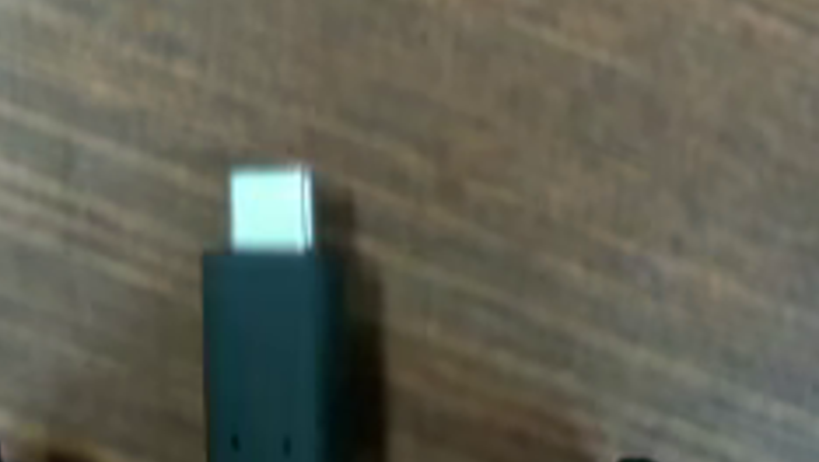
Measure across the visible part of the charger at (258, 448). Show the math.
Actual span ≈ 1.1 cm
Edges: (208, 448), (341, 448)
Apparent span = 341 − 208 = 133 px
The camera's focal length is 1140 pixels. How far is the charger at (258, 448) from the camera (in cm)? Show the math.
Depth = focal length × actual span ÷ apparent span = 1140 × 1.1 ÷ 133 = 9.4 cm
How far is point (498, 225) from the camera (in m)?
0.10
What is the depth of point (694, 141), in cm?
10.2
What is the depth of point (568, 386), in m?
0.10
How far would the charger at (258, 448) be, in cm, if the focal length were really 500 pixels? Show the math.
Depth = focal length × actual span ÷ apparent span = 500 × 1.1 ÷ 133 = 4.1 cm
